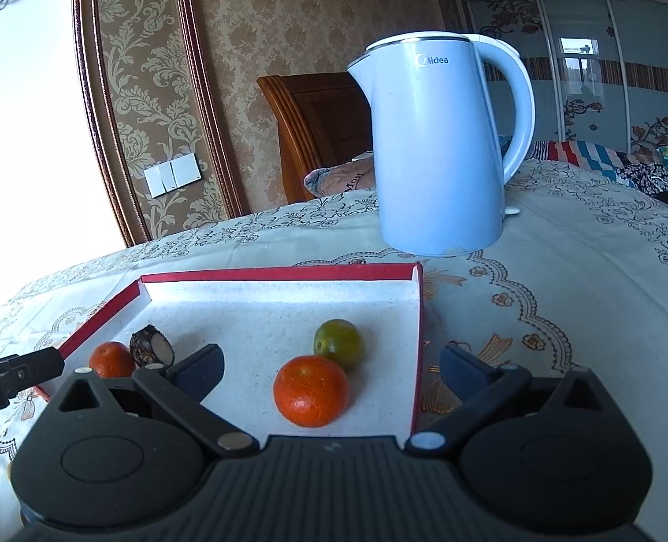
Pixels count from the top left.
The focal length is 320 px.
the point at (209, 282) camera depth (inches) = 12.6
the point at (481, 101) depth estimate (inches) = 11.0
estimated depth of the point at (536, 93) (inches) = 98.2
the point at (99, 225) vs the point at (497, 60) nearer camera = point at (497, 60)
